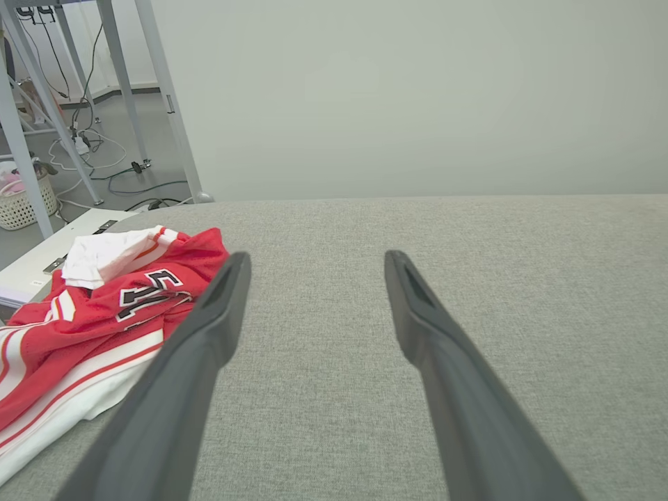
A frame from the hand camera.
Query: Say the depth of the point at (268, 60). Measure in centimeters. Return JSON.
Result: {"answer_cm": 56}
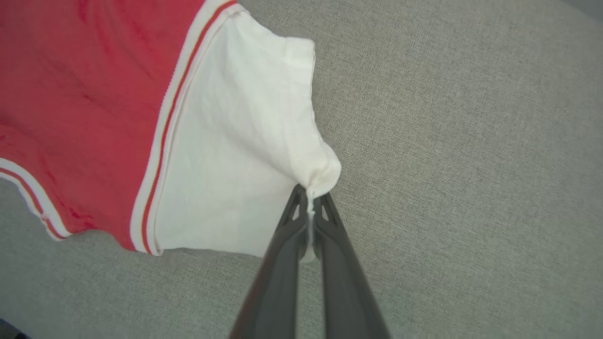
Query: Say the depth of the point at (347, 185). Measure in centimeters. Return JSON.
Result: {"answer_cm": 17}
